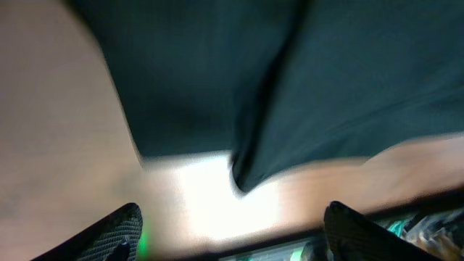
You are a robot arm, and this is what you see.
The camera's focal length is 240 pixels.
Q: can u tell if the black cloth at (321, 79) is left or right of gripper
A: Right
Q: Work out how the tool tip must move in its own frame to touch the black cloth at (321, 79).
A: 5.9 cm right, then 3.4 cm up, then 8.6 cm forward
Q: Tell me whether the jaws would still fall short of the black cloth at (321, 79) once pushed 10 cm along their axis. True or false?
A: False
